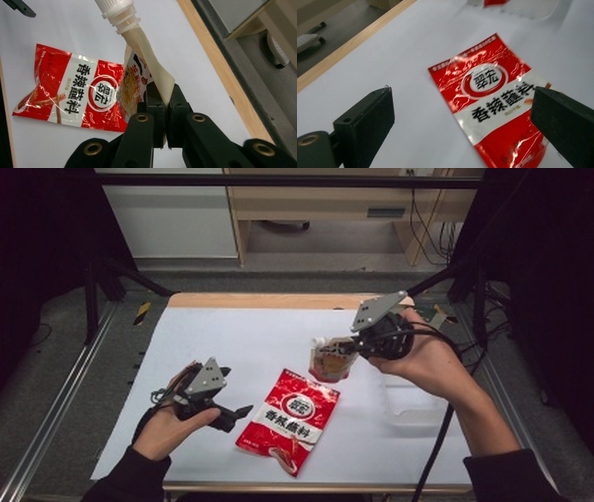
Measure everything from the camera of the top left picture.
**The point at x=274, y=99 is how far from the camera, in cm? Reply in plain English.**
The estimated depth of the point at x=274, y=99 from the camera is 135.8 cm.

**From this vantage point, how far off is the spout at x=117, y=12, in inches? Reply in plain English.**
The spout at x=117, y=12 sits 3.3 in from the camera.

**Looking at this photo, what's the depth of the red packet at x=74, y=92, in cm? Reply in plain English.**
Relative to the camera, the red packet at x=74, y=92 sits at a depth of 30.8 cm.

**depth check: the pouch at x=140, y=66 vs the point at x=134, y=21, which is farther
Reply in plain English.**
In this photo, of the pouch at x=140, y=66 and the point at x=134, y=21, the more distant one is the pouch at x=140, y=66.

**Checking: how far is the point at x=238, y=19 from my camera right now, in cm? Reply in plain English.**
The point at x=238, y=19 lies at roughly 132.6 cm from the camera.

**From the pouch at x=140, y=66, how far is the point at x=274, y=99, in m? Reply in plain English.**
distance from the pouch at x=140, y=66 to the point at x=274, y=99 is roughly 1.692 m

